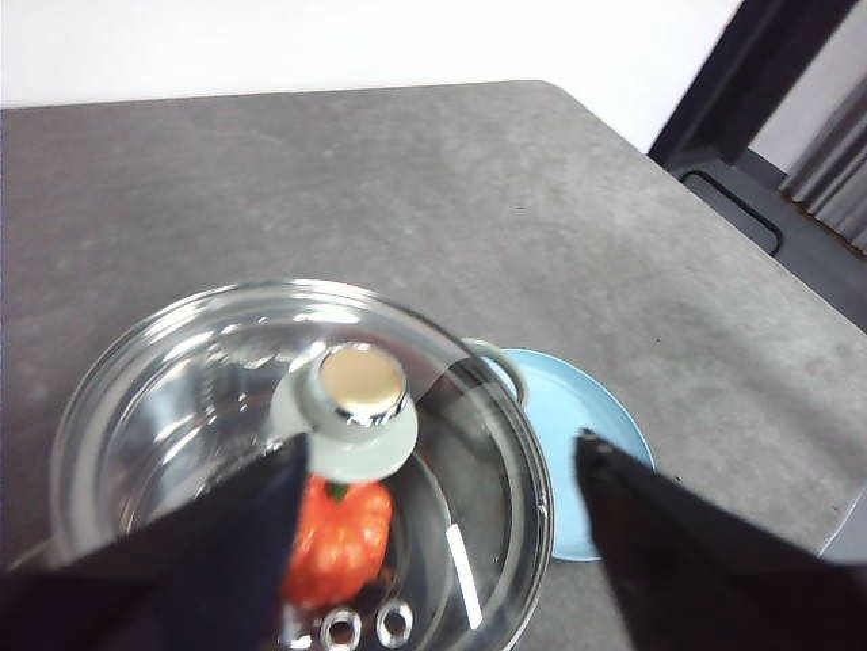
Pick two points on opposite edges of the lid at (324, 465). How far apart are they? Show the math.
True span ~ 24.5 cm
Opposite edges: (52, 465), (543, 465)
Apparent span = 543 - 52 = 491 px
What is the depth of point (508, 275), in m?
0.691
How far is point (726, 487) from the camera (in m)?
0.577
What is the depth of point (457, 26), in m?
0.891
